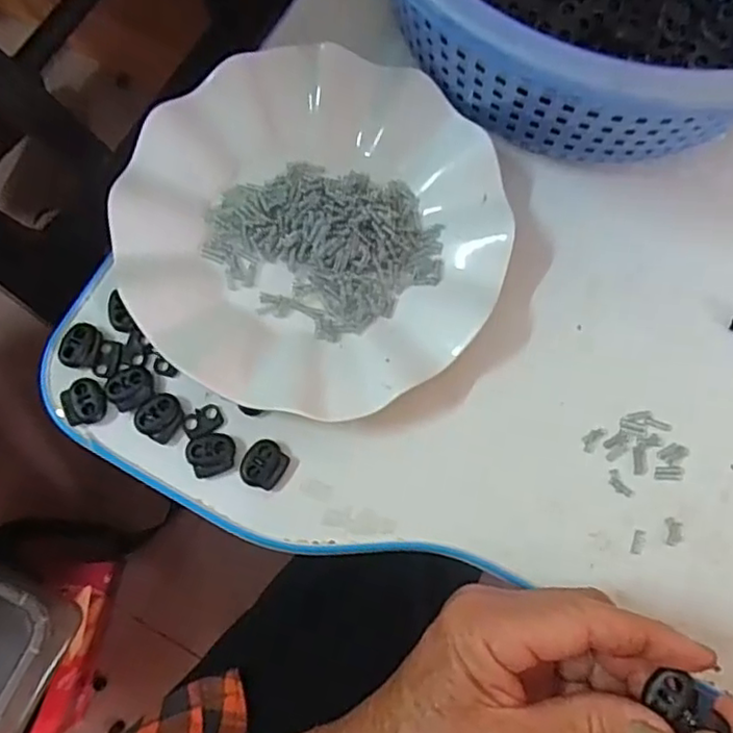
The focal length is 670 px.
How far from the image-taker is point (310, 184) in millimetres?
329

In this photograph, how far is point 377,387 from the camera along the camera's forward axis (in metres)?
0.292

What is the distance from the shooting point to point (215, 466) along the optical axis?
11.86 inches

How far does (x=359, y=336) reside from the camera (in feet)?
1.029

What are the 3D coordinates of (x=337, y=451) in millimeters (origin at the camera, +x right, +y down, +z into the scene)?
(-13, 39, 305)

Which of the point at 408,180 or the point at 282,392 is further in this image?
the point at 408,180

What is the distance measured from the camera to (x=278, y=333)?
315 millimetres

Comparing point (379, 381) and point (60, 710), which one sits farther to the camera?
point (60, 710)

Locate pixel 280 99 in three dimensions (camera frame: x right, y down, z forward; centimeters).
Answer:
(-4.4, -13.7, 34.3)

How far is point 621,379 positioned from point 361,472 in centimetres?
13.2

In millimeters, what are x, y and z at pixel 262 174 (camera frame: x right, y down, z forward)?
(-53, -99, 343)

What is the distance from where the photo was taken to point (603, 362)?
0.323 m

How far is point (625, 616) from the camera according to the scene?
0.240 meters

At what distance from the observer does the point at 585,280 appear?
13.21 inches

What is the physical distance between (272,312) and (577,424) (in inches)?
6.04

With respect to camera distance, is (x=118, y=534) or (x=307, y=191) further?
(x=118, y=534)

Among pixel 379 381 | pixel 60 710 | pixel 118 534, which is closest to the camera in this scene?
pixel 379 381

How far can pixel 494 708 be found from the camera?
23.8 centimetres

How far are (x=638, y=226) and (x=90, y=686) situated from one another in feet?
2.828

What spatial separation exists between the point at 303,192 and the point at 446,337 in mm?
102

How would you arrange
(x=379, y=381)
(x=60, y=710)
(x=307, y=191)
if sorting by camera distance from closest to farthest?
(x=379, y=381)
(x=307, y=191)
(x=60, y=710)

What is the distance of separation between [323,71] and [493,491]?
0.226 m

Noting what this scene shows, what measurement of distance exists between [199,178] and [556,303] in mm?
188
